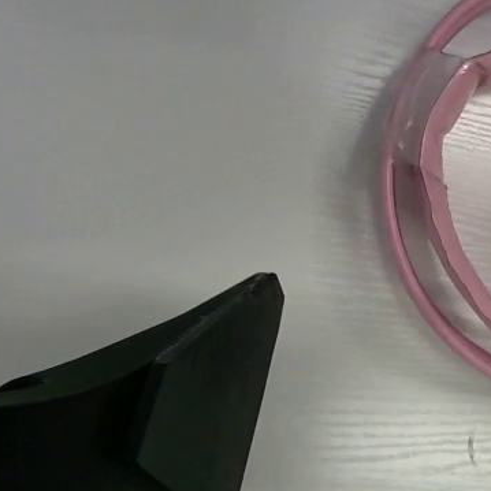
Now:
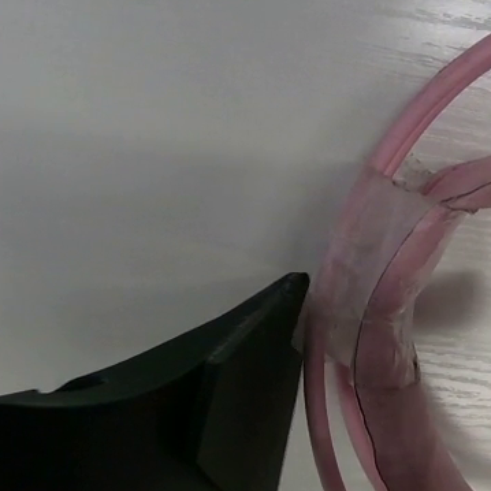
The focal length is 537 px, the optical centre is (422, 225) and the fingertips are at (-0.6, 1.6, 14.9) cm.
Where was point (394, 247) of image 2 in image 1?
[443, 83]
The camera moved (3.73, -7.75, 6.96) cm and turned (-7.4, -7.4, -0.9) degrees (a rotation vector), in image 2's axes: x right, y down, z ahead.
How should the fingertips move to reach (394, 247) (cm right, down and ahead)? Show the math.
Same point in image 1: (443, 83)
Lens distortion: small
Corrected for the turn = (443, 83) rotated by (7.4, 7.4, 0.9) degrees = (519, 4)
Parallax in y = 4 - 247 = -243 px
Pixels from centre = 4 - 225 = -221 px
Depth = (focal length * move down - pixels from centre * move ahead) / parallax = (537 * (-7.75) - (-221) * 6.96) / (-243) = (-4161.75 - (-1538.16)) / (-243) = -2623.59 / (-243) = 10.8 cm
Right of the camera = (x - centre x) * depth / focal length = (394 - 422) * 10.8 / 537 = -0.6 cm
Down from the camera = (y - centre y) * depth / focal length = (247 - 225) * 10.8 / 537 = 0.4 cm
From the fingertips = (right, down, depth) - fingertips = (-0.6, 0.4, 10.8) - (-0.6, 1.6, 14.9) = (0.0, -1.2, -4.1) cm
Would the fingertips close on that exact spot? no
